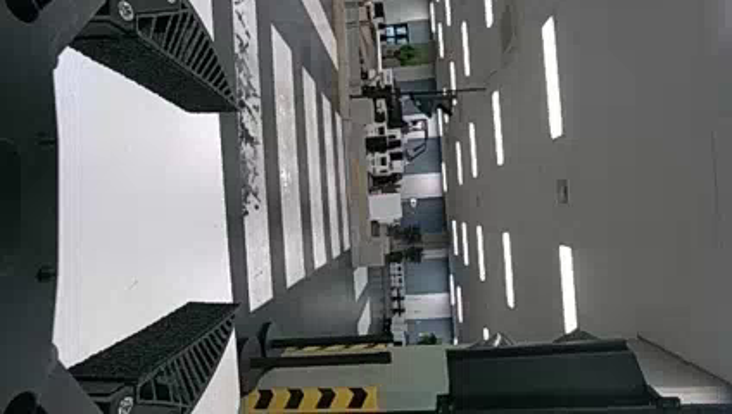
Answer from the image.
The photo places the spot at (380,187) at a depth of 10.02 m.
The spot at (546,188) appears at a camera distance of 4.39 m.
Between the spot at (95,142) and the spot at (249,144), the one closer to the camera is the spot at (95,142).
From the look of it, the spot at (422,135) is 13.66 m from the camera.
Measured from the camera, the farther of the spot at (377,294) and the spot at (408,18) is the spot at (408,18).
